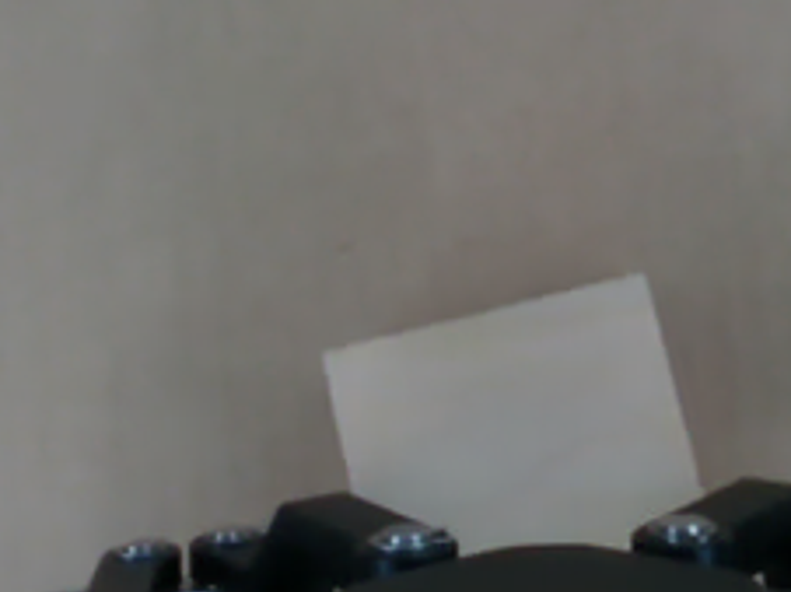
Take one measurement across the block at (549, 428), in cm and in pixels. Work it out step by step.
Actual span ≈ 6.1 cm
Opposite edges: (346, 479), (676, 397)
Apparent span = √((676 - 346)² + (479 - 397)²) = 340 px
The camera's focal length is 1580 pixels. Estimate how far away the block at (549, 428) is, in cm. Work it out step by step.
Depth = focal length · actual span / apparent span = 1580 · 6.1 / 340 = 28.3 cm
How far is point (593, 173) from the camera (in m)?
0.351
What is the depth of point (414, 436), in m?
0.283
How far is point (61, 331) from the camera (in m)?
0.343
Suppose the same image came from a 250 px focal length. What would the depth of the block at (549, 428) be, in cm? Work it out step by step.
Depth = focal length · actual span / apparent span = 250 · 6.1 / 340 = 4.5 cm
